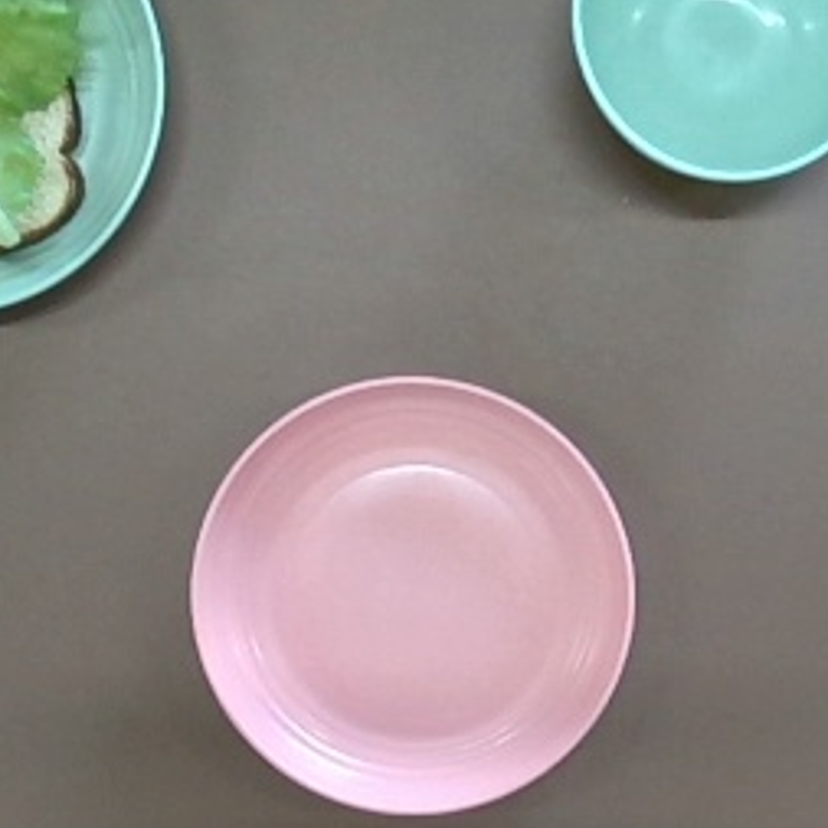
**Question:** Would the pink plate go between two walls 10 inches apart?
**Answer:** yes

